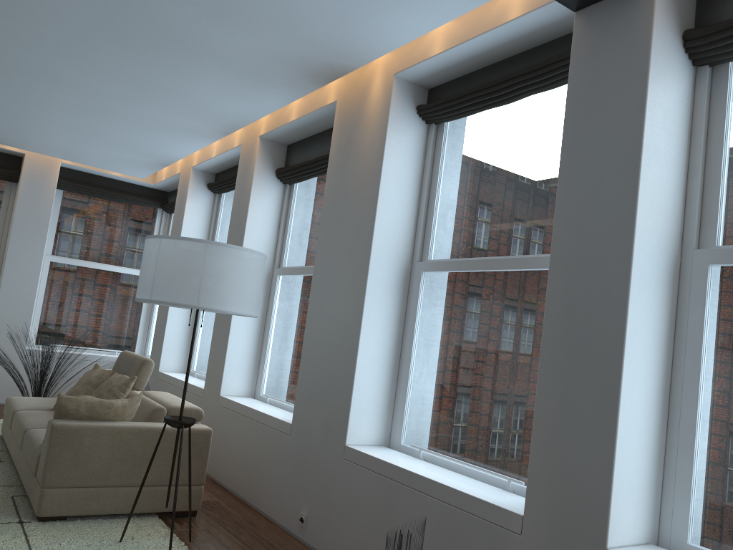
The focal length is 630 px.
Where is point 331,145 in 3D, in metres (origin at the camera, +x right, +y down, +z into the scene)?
(-0.25, -0.93, 4.56)

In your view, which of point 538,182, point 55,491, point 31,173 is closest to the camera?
point 538,182

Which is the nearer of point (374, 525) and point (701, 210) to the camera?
point (701, 210)

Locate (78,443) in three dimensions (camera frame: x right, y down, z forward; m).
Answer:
(-1.73, 1.01, 3.81)

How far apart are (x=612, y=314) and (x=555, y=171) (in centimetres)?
108

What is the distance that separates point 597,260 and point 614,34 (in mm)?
962

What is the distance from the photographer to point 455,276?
12.3ft

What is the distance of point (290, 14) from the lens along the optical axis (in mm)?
3438

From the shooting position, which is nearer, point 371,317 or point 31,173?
point 371,317

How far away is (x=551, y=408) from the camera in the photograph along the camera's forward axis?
261 cm

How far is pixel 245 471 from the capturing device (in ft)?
15.9

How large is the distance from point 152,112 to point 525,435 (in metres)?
4.13

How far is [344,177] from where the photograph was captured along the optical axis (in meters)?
4.33

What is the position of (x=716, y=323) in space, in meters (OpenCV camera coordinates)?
(1.35, 0.19, 2.45)

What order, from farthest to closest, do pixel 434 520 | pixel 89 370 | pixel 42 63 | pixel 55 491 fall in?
pixel 89 370
pixel 42 63
pixel 55 491
pixel 434 520

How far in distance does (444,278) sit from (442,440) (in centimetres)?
94

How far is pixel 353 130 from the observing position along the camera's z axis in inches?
171

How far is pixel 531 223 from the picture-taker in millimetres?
3367

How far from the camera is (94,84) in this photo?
4.93 m

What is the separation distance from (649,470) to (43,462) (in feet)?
10.8

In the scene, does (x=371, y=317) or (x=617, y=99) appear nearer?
(x=617, y=99)

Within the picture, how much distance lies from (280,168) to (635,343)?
4.02 metres

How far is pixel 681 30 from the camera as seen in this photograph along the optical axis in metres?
2.63
